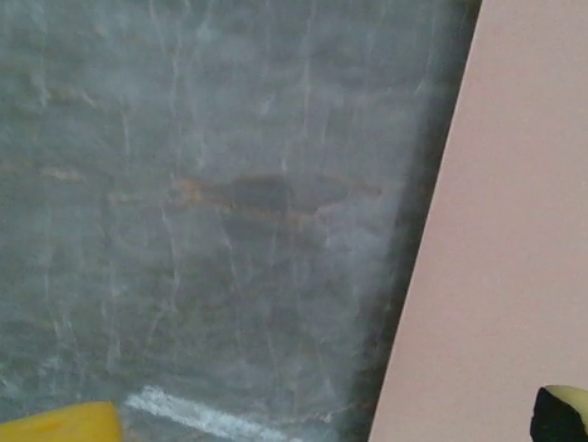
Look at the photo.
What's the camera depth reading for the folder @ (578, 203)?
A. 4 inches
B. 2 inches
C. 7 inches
C
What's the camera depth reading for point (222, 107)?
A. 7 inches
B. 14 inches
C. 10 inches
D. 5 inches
A
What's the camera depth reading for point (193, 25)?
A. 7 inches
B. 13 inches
A
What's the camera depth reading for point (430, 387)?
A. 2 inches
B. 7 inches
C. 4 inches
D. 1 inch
B
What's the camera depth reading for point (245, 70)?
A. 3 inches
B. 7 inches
B
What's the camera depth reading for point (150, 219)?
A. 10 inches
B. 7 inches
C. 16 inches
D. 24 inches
B
